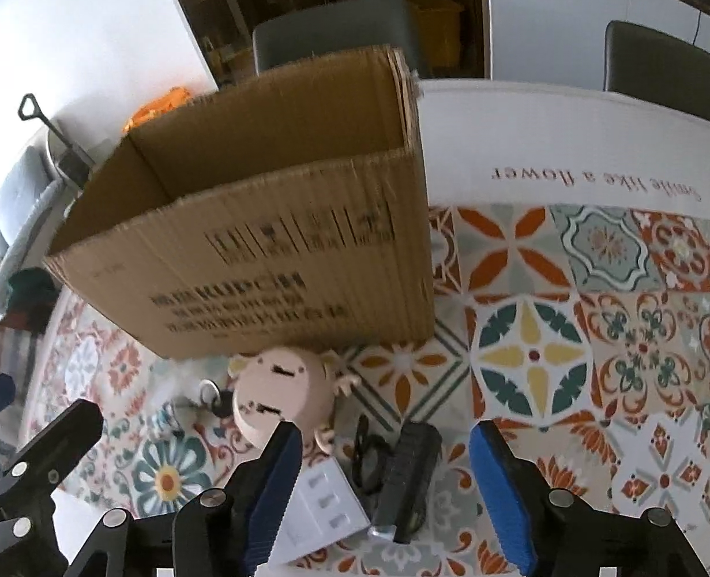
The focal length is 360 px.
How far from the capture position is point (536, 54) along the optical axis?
0.72 meters

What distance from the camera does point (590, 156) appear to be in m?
0.32

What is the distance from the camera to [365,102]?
0.24 meters

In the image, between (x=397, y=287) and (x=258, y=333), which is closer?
(x=397, y=287)

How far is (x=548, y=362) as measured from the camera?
0.21 metres

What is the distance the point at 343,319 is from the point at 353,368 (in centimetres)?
4.9

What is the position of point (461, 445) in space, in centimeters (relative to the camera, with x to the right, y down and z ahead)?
(6.5, 9.6, 19.7)

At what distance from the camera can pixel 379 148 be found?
10.68 inches

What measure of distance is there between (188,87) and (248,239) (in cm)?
161.7

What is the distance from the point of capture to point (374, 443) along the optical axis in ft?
0.67

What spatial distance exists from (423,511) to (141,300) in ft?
0.71

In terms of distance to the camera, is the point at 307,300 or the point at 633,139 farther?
the point at 633,139

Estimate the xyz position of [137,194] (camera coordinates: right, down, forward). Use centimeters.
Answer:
(-19.1, -8.9, 26.4)

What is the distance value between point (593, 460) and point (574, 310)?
11.2cm

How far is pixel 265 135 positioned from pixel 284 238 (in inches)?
6.17

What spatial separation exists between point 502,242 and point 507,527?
0.815ft

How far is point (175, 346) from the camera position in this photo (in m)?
0.26

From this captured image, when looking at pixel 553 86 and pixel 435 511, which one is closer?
pixel 435 511

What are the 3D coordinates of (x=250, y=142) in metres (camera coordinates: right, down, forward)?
(-0.087, -0.121, 0.267)

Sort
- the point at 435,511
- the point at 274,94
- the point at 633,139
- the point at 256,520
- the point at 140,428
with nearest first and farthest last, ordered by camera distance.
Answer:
the point at 256,520 < the point at 435,511 < the point at 274,94 < the point at 140,428 < the point at 633,139

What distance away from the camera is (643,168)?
0.30 metres

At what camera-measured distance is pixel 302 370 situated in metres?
0.21

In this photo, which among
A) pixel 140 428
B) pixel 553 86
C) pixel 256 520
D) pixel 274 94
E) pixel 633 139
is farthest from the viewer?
pixel 553 86
